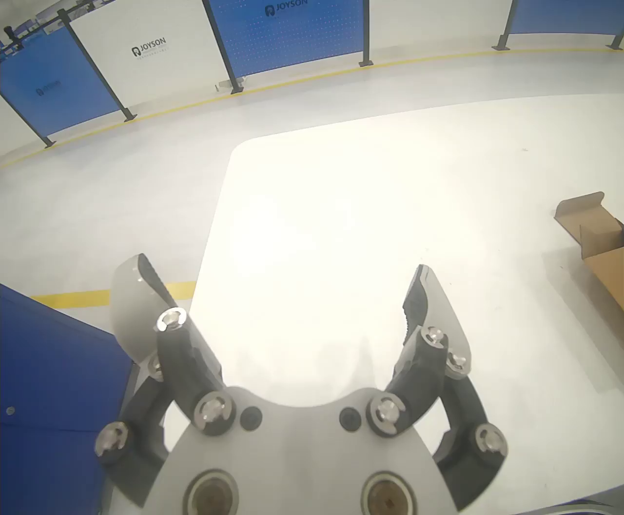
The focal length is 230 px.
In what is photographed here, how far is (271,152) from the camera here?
18.87 inches

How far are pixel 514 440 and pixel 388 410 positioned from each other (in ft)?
0.703

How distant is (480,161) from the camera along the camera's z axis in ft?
1.183

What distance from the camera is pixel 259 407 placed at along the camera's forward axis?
0.061 meters

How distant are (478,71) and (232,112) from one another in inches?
98.54

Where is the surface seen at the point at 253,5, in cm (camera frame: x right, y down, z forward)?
(-49.7, -249.4, 212.6)

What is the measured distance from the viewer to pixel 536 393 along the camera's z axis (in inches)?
7.24

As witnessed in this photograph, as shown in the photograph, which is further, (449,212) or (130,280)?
(449,212)

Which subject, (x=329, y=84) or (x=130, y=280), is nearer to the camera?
(x=130, y=280)

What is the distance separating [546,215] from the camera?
0.285 m

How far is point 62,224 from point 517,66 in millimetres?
4457

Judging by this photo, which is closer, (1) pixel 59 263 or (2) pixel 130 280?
(2) pixel 130 280

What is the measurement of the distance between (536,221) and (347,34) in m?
3.095

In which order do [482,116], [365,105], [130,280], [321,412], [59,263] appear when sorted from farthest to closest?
1. [365,105]
2. [59,263]
3. [482,116]
4. [130,280]
5. [321,412]

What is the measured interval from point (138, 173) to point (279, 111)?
148.0cm

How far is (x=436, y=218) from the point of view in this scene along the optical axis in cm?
31.5

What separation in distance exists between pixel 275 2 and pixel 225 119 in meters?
1.217

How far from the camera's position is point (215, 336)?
0.894 feet

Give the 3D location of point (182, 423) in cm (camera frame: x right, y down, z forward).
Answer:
(-12.3, 16.8, 22.7)

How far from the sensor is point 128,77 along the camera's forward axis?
105.22 inches

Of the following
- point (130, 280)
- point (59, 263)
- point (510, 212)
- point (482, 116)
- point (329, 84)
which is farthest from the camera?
point (329, 84)

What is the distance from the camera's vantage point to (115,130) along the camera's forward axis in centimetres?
297.4

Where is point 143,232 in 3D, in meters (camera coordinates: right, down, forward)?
(-1.122, -0.173, 1.601)
